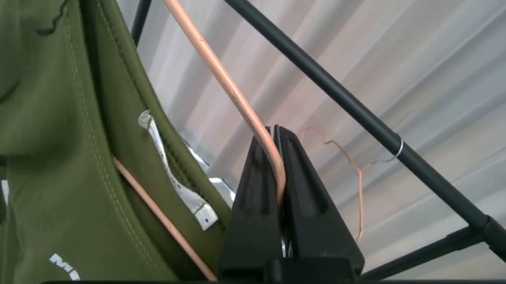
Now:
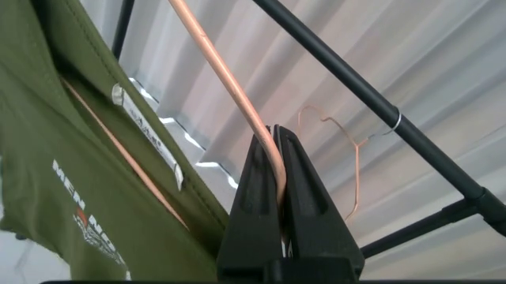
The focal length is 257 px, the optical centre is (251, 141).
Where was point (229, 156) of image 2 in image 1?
[232, 171]
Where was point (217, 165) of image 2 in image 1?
[220, 180]
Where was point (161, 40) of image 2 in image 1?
[168, 58]
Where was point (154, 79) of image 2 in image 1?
[160, 94]
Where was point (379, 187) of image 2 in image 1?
[381, 206]
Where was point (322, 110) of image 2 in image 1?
[325, 129]
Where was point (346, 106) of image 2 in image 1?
[345, 128]
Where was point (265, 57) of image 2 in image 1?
[268, 76]
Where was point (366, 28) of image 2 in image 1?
[367, 51]
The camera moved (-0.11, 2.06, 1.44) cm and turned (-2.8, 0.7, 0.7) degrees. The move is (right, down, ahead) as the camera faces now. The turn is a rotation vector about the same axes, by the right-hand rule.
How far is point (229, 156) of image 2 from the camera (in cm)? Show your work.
Match in image 1: (232, 171)
Lens distortion: small
Without the rotation = (232, 171) rotated by (2.8, -0.7, -0.7) degrees = (229, 159)
Shift in y = 159 − 156 = 3 px, too small to triangulate
Depth ≈ 156.6 cm
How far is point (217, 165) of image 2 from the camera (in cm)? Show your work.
Match in image 1: (220, 180)
Lens distortion: small
Without the rotation = (220, 180) rotated by (2.8, -0.7, -0.7) degrees = (217, 168)
Shift in y = 168 − 165 = 3 px, too small to triangulate
Depth ≈ 161.8 cm
